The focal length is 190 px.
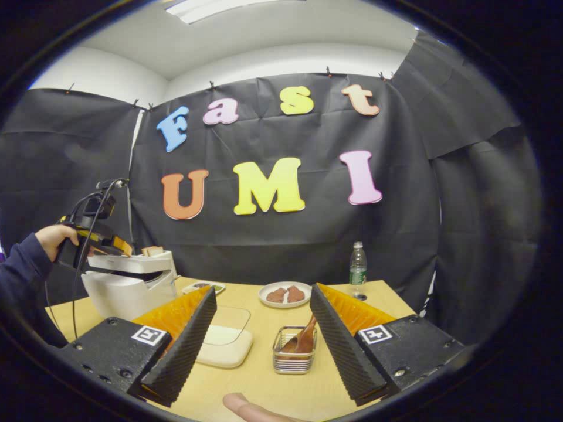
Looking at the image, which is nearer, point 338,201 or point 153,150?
point 338,201

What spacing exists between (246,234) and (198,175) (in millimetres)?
457

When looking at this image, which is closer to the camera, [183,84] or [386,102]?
[386,102]

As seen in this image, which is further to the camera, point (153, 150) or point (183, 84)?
point (183, 84)

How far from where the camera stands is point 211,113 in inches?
38.44

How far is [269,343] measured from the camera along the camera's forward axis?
0.338 meters

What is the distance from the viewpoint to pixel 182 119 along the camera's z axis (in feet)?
3.252

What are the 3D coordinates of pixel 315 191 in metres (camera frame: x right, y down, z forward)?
(0.162, -0.103, 0.883)

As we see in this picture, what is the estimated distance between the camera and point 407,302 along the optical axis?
0.761 metres

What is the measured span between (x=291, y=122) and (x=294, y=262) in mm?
843

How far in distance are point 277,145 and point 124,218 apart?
1.067 m

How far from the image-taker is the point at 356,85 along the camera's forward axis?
2.958 feet

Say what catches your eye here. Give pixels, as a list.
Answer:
- wire chopstick holder [294,350]

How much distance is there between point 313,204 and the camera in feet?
2.874

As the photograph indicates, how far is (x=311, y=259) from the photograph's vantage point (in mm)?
847

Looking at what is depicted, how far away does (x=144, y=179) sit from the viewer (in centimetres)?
96.6

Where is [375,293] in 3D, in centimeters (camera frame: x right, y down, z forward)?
(35.7, 33.7, 56.4)

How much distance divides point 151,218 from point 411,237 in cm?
148.3
